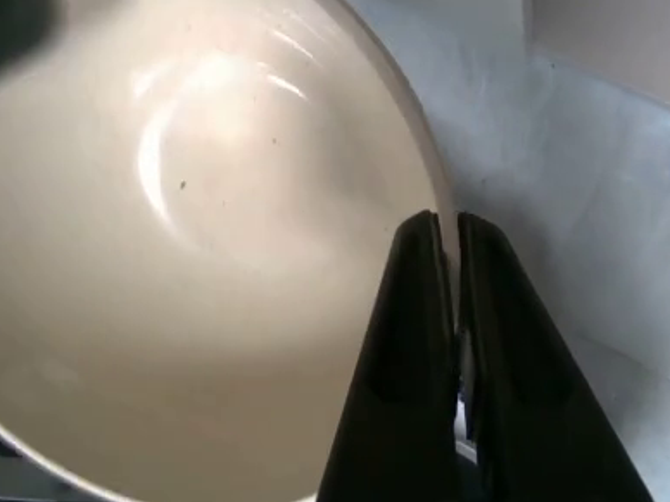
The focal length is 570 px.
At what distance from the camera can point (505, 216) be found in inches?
25.75

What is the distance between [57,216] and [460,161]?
555 mm

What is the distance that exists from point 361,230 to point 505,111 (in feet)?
1.811

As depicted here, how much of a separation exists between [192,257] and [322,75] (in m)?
0.071

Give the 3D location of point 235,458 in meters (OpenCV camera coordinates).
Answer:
(-0.026, 0.056, 0.158)

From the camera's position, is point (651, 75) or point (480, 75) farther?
point (480, 75)

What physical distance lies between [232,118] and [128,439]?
9.4cm

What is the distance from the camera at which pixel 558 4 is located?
49.8 centimetres

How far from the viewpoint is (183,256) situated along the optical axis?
0.590 feet

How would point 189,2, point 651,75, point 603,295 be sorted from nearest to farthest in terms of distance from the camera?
point 189,2
point 651,75
point 603,295

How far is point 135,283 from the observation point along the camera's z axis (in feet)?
0.590

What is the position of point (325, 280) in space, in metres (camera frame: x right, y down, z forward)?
(-0.002, 0.008, 0.163)

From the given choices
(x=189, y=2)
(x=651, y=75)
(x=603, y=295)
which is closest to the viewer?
(x=189, y=2)

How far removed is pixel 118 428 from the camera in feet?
0.540

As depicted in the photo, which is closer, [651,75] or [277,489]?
[277,489]

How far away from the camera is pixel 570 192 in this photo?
625mm

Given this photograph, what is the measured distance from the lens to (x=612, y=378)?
0.618m

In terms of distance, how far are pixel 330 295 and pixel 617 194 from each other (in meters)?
0.554

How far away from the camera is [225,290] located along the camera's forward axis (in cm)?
17.7

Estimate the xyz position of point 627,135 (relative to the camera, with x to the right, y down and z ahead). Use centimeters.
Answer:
(33.1, -13.1, 59.9)

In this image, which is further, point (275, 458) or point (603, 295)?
point (603, 295)

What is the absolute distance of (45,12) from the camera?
14.4 cm

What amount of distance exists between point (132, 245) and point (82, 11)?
6.7 centimetres
